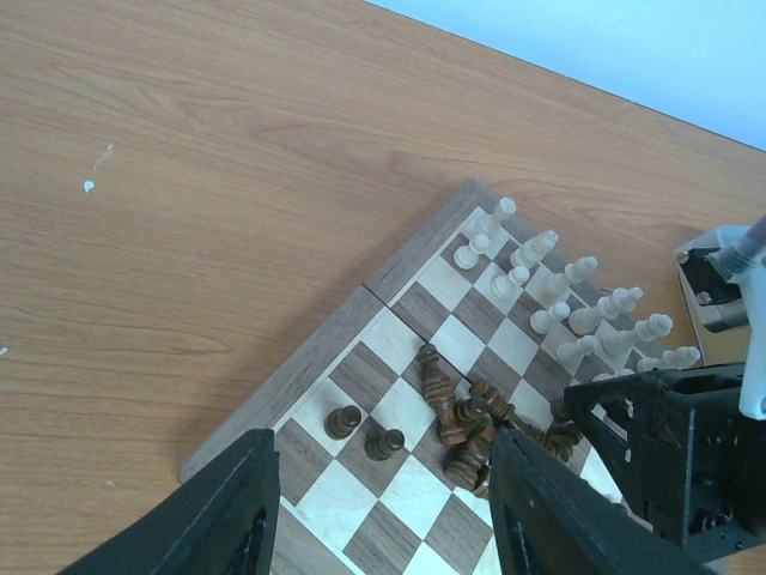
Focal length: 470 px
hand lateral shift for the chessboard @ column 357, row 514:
1.3 cm to the left
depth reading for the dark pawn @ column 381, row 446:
23.1 cm
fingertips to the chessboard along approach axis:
9.1 cm
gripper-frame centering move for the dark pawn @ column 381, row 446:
0.2 cm to the left, then 9.6 cm down
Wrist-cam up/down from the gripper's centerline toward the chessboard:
down
